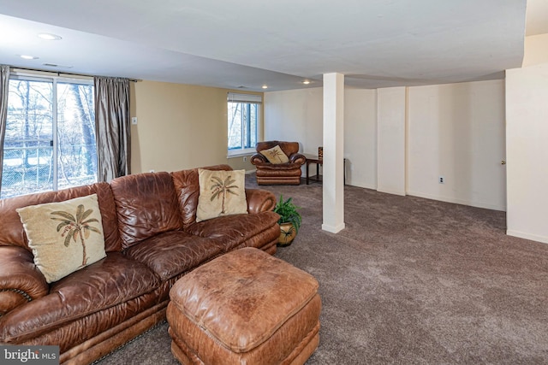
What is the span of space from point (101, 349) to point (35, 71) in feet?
14.7

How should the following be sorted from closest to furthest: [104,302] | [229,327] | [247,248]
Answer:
[229,327] < [104,302] < [247,248]

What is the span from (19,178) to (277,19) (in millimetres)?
4731

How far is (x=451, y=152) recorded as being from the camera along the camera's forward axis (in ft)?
17.1

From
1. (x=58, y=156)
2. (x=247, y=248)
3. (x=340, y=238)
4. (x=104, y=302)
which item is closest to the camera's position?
(x=104, y=302)

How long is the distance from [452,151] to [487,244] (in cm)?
219

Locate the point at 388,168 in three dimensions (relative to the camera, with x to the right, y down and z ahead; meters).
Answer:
(2.18, -0.26, 5.99)

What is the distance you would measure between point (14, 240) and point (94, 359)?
92cm

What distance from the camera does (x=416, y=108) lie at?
5531mm

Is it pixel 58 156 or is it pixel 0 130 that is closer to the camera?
pixel 0 130

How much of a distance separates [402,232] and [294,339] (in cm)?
269

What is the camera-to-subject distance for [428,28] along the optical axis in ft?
6.67

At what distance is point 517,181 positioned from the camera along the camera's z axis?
3629 mm

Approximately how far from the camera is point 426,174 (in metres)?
5.57

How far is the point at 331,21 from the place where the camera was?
1905mm

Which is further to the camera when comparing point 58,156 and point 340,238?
point 58,156

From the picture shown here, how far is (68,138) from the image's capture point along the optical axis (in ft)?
16.4

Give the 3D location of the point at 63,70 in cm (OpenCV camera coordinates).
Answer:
(-309, -165, 461)

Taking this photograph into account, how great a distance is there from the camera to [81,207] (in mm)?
2131

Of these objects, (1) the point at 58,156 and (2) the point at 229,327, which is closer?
(2) the point at 229,327

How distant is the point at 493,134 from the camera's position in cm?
474

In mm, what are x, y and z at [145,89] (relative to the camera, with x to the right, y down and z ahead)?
(-2376, -1721, 5781)

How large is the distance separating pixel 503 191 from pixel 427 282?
307 cm
